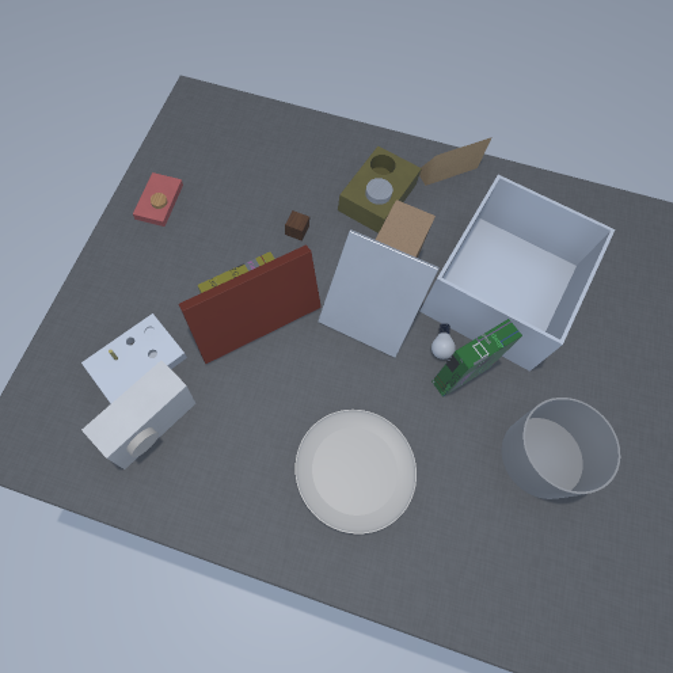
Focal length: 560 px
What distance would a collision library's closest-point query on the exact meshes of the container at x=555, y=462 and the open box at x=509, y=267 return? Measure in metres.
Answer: 0.056 metres
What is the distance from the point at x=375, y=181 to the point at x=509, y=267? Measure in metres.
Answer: 0.221 metres
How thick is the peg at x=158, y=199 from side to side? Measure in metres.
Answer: 0.023 metres
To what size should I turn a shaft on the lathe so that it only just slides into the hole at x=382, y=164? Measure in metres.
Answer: 0.036 metres
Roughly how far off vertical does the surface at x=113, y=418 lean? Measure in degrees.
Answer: 90°
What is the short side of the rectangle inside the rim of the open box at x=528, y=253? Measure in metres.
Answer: 0.149 metres
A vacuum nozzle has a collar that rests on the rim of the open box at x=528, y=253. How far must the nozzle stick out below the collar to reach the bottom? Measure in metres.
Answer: 0.089 metres
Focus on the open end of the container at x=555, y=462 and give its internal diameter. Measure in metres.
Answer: 0.099 metres
